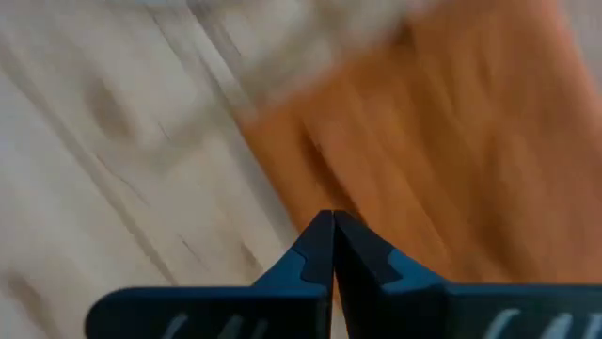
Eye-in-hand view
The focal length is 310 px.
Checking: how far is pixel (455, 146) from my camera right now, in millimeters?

144 mm or so.

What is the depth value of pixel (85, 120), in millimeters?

Estimated at 165 mm.

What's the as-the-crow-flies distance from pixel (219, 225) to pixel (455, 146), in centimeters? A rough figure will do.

They're about 12 cm apart.

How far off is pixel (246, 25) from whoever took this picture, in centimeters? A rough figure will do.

Roughly 15 cm from the viewpoint.

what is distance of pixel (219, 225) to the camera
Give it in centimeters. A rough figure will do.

Looks like 16 cm.

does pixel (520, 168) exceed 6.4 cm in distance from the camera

yes

